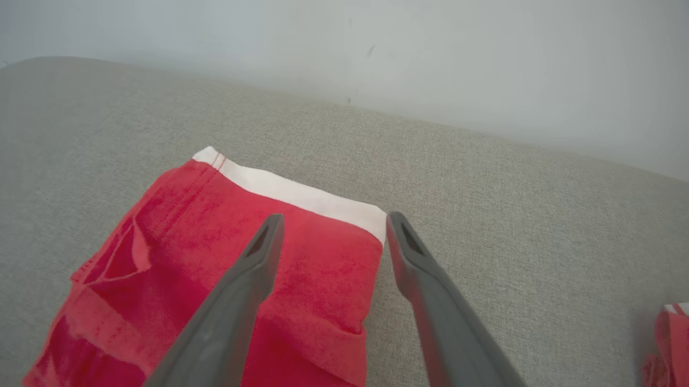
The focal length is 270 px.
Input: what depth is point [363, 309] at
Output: 14.9cm.
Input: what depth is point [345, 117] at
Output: 31.0cm.
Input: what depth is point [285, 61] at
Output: 44.3cm.
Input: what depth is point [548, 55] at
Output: 33.2cm.
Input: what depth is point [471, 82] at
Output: 38.7cm.
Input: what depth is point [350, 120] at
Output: 30.4cm.
